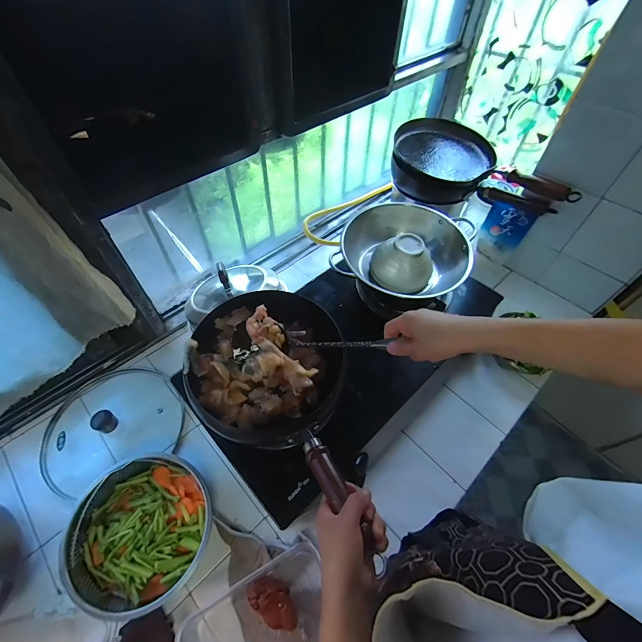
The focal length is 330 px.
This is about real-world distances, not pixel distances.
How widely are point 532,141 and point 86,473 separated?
139.0 cm

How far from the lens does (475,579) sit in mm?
280

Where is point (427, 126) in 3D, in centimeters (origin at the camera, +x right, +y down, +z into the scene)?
(30.6, -56.1, 95.0)

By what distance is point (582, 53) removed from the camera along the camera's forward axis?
79.0 cm

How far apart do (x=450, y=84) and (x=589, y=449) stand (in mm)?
1451

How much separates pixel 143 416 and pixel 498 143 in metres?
1.232

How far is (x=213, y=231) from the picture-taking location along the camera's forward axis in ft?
2.698

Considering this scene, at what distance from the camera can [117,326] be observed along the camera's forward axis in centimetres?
65.0

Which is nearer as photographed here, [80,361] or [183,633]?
[183,633]

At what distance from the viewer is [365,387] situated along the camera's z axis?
64.2cm

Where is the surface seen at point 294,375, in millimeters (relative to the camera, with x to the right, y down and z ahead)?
(-42, 87, 526)

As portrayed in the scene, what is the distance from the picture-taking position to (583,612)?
207 mm

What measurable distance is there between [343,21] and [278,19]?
0.918 feet

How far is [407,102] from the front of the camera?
41.32 inches

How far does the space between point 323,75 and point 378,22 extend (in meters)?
0.148

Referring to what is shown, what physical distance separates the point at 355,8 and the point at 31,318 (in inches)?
33.85

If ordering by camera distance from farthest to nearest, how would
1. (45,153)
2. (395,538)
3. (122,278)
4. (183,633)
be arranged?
(122,278) > (395,538) > (183,633) > (45,153)

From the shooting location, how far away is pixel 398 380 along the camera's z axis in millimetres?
637

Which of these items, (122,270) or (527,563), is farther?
(122,270)

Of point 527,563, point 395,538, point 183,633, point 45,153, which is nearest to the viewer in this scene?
point 527,563

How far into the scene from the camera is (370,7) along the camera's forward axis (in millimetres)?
678

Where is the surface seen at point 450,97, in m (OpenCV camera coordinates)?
(0.408, -0.708, 1.045)
